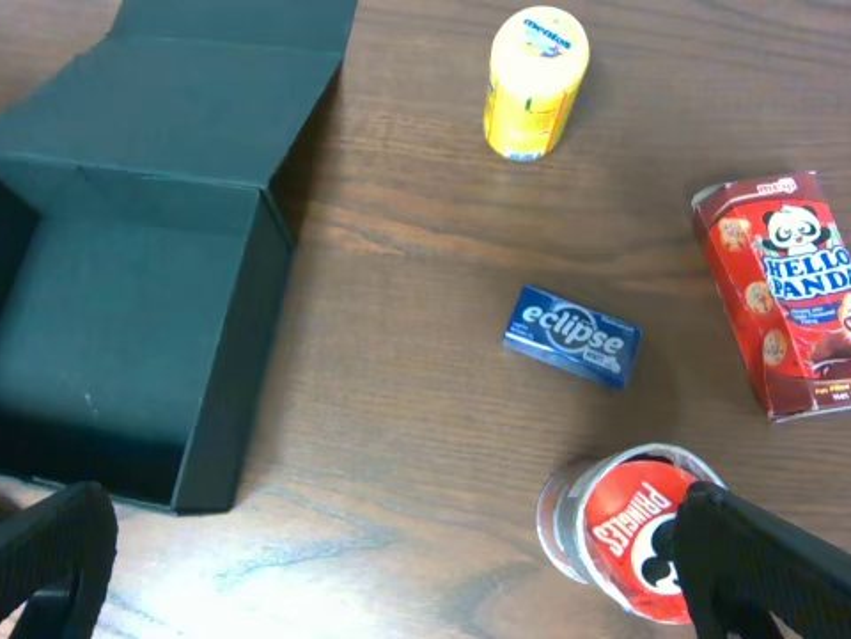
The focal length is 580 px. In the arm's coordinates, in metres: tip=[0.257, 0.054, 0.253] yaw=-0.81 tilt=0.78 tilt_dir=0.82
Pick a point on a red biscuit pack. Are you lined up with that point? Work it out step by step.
Red biscuit pack: at (819, 362)
Going straight down, the gripper lands at: (421, 526)
Gap right in the picture ~ 0.221 m
Gap up in the picture ~ 0.084 m
Picture right, in the arm's axes = (cos(yaw), sin(yaw)) = (cos(-0.81), sin(-0.81)) = (0.689, -0.724)
Picture up, in the arm's axes = (-sin(yaw), cos(yaw)) = (0.724, 0.689)
Move = gap right * picture right + gap up * picture up = 0.221 * (0.689, -0.724) + 0.084 * (0.724, 0.689) = (0.213, -0.102) m
Goal = tip + move = (0.257, 0.054) + (0.213, -0.102) = (0.470, -0.048) m
Distance to move = sqrt(0.213**2 + (-0.102)**2) = 0.236 m
Lined up (within 0.02 m)? 0.236 >= 0.02, so no
